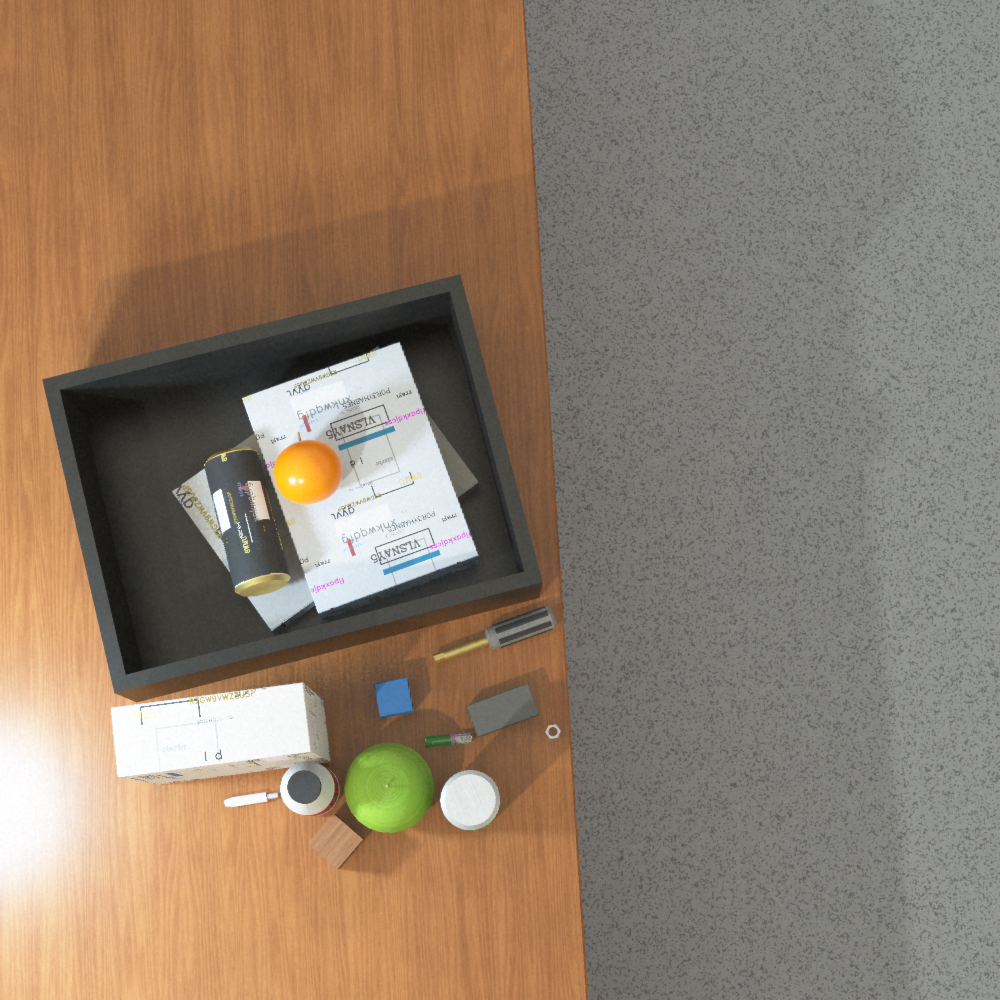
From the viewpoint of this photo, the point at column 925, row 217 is 2.68 metres away.
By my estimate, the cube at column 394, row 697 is 1.93 metres from the camera.
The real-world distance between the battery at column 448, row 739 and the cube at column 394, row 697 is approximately 0.07 metres.
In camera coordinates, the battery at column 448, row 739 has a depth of 1.94 metres.
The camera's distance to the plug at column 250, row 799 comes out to 1.93 metres.
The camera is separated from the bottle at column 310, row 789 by 1.83 metres.
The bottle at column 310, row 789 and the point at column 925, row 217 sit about 1.28 metres from each other.
